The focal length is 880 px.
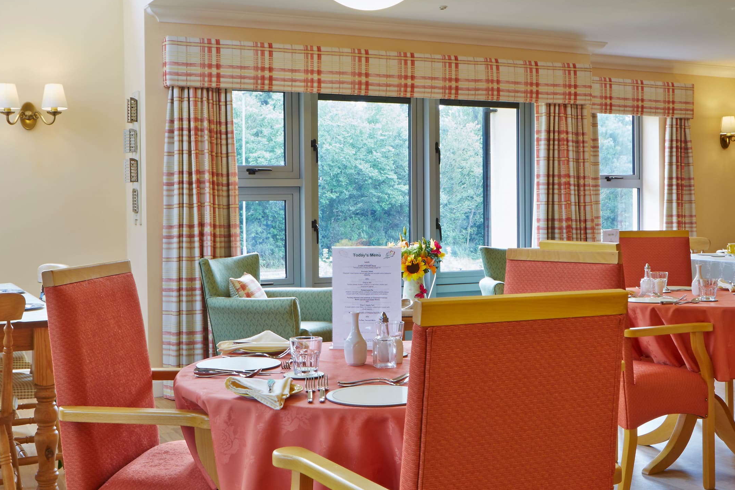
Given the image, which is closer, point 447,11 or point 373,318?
point 373,318

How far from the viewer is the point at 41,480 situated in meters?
3.66

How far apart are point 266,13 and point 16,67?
1.80 metres

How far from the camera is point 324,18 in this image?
19.8ft

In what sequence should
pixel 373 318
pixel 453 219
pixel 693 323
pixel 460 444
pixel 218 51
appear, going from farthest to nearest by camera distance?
pixel 453 219
pixel 218 51
pixel 693 323
pixel 373 318
pixel 460 444

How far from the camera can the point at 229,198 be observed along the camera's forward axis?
5.91m

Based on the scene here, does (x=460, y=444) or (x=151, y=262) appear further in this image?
(x=151, y=262)

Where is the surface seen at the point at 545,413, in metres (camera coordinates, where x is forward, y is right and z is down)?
(1.69, 0.34, 0.32)

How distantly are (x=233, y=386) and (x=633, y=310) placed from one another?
243 cm

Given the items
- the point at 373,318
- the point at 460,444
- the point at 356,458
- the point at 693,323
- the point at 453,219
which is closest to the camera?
the point at 460,444

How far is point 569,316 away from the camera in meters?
1.69

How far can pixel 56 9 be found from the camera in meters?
6.15

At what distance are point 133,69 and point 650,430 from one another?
406 cm

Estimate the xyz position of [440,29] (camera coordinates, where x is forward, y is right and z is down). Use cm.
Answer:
(643, 54, -160)

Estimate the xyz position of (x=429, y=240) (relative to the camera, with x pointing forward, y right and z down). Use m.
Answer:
(5.46, 0.38, -0.03)

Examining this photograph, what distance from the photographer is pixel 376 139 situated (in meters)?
6.63

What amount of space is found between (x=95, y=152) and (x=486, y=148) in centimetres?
302

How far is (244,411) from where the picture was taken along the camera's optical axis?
2.21 meters

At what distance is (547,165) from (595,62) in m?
1.41

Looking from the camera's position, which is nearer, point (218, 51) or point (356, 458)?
point (356, 458)

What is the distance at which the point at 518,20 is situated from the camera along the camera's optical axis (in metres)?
6.21

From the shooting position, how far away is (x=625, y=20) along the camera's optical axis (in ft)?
20.4

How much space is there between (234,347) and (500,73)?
14.5ft
